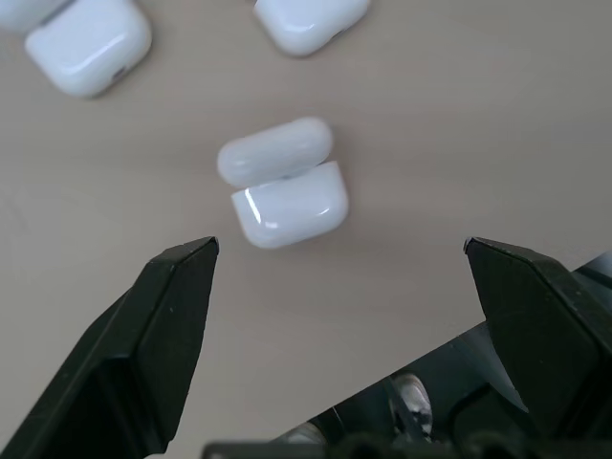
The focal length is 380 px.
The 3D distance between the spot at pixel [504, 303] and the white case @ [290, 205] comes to nine centimetres.
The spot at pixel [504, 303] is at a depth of eight centimetres.
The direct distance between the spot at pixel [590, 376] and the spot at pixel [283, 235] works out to eleven centimetres.
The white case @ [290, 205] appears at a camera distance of sixteen centimetres.
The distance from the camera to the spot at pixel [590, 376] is six centimetres.
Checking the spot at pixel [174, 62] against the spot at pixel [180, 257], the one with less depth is the spot at pixel [180, 257].
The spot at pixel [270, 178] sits fifteen centimetres from the camera.
